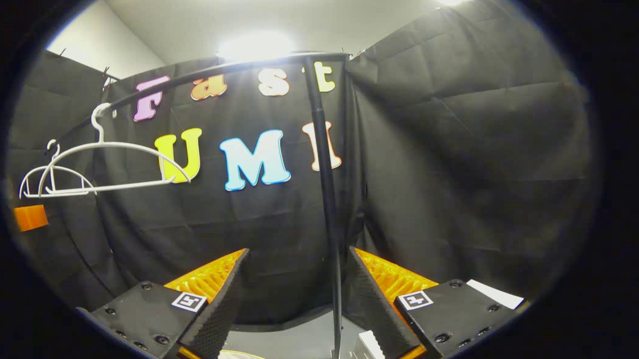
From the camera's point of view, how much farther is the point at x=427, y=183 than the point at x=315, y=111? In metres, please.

0.460 metres.

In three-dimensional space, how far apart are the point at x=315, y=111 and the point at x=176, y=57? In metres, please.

3.869 metres.

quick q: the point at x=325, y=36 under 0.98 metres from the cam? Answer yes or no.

No.

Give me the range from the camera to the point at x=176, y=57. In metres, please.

2.089 metres.

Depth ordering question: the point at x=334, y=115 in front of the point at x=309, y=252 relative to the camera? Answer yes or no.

No.

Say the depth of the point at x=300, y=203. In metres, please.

0.978 metres.

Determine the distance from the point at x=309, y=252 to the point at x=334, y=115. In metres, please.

0.893 metres.

